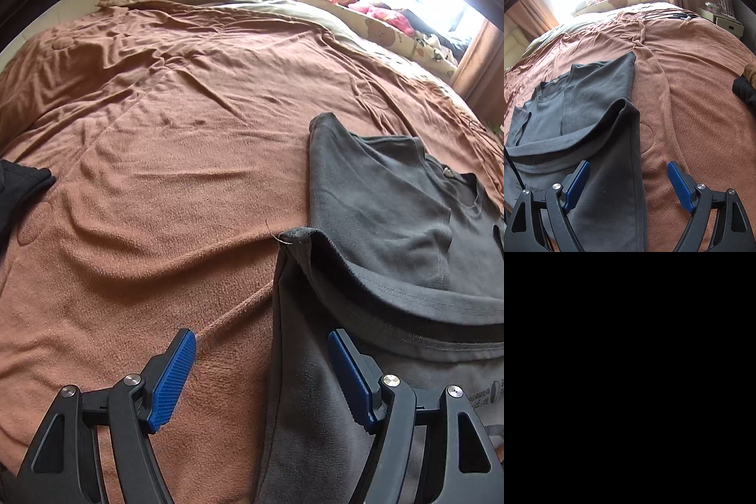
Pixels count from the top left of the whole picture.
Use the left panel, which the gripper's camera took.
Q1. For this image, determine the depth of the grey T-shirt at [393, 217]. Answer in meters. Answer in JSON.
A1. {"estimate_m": 0.201}

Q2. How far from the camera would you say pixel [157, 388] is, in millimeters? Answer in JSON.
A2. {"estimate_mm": 67}

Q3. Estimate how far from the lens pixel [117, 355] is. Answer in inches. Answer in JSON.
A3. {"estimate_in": 5.1}

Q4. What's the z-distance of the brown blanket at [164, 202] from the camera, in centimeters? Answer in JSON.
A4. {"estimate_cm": 19.0}

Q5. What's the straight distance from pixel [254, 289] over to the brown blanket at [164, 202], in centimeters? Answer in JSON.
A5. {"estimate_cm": 10.7}

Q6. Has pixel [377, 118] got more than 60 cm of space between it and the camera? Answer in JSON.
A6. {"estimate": false}

